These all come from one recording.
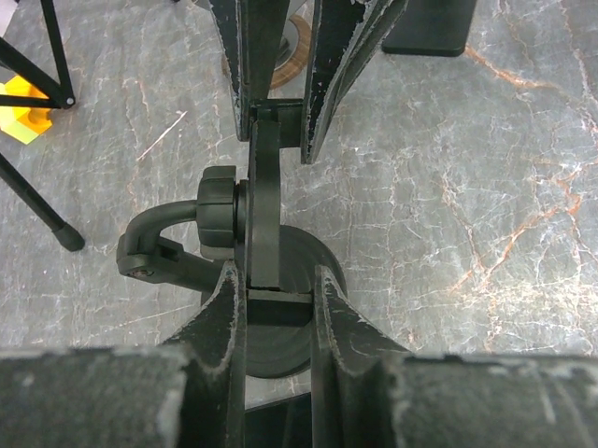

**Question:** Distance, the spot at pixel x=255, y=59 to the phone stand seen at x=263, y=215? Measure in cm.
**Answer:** 6.1

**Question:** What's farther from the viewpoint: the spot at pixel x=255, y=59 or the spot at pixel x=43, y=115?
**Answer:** spot at pixel x=43, y=115

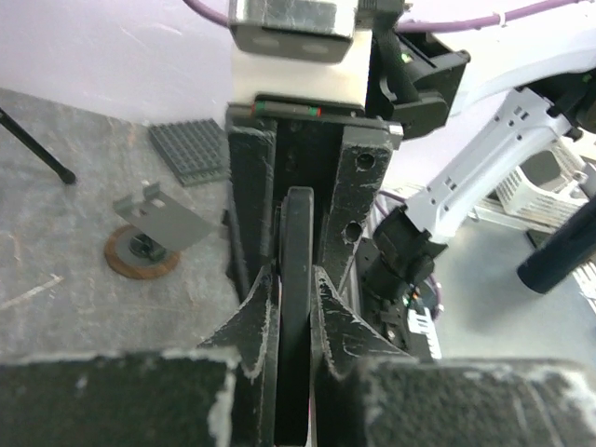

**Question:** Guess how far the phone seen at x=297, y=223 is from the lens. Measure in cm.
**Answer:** 10.5

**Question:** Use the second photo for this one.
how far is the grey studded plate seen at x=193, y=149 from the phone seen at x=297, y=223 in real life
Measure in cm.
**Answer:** 63.4

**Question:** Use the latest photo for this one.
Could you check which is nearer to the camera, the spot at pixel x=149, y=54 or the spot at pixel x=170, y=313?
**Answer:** spot at pixel x=170, y=313

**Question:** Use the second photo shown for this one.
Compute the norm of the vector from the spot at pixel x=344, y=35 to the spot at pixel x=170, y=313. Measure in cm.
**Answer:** 42.4

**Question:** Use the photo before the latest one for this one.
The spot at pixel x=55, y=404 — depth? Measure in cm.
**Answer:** 3.2

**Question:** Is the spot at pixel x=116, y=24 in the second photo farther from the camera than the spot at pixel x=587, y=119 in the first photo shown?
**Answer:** Yes.

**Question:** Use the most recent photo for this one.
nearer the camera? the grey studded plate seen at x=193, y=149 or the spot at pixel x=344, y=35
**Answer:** spot at pixel x=344, y=35

